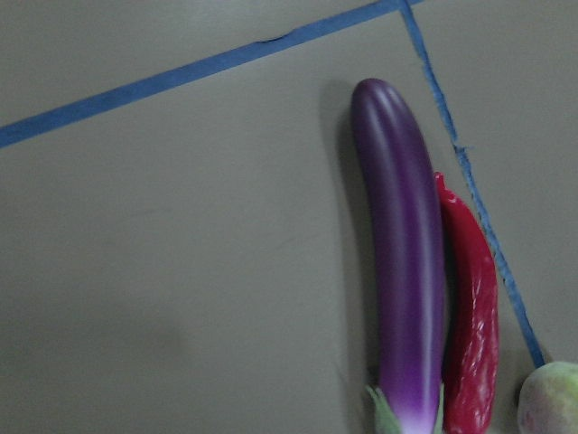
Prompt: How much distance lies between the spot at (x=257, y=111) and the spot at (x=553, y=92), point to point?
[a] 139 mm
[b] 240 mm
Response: [b]

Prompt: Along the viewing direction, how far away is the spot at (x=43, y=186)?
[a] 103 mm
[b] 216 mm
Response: [b]

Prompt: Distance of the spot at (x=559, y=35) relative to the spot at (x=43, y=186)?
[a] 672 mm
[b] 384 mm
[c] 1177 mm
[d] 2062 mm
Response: [b]

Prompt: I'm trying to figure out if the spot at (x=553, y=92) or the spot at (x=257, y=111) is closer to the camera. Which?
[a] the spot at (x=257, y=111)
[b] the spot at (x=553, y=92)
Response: [a]

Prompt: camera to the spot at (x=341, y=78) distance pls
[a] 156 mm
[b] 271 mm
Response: [b]

